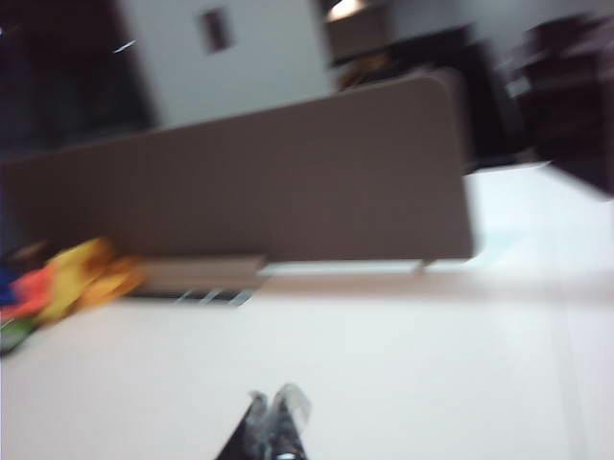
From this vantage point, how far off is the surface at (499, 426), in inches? Roughly 17.3 in.
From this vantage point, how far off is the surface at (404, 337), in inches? Roughly 24.2 in.
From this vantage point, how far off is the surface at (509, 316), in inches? Roughly 24.1 in.
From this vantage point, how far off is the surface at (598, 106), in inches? Roughly 87.9 in.
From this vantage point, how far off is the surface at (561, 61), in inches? Roughly 95.7 in.
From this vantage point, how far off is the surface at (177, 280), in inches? Roughly 39.6 in.
